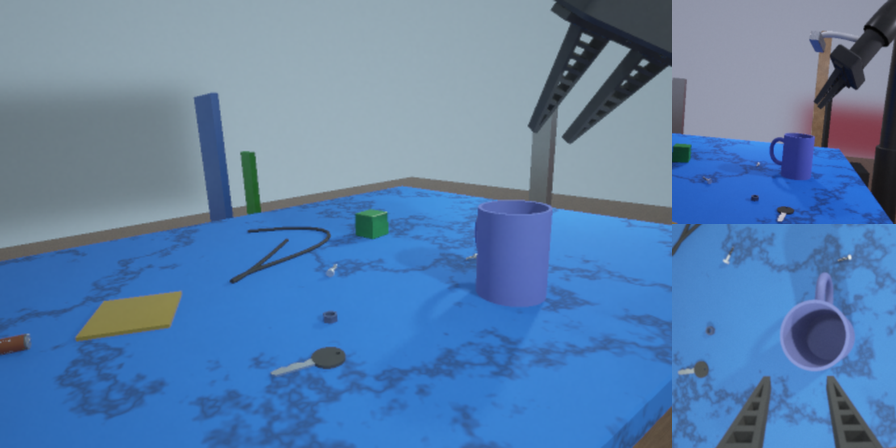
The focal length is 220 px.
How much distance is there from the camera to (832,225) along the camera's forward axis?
0.286 metres

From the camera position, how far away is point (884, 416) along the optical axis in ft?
0.845

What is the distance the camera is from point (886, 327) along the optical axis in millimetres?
258

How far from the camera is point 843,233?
280 mm

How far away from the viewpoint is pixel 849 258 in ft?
0.893
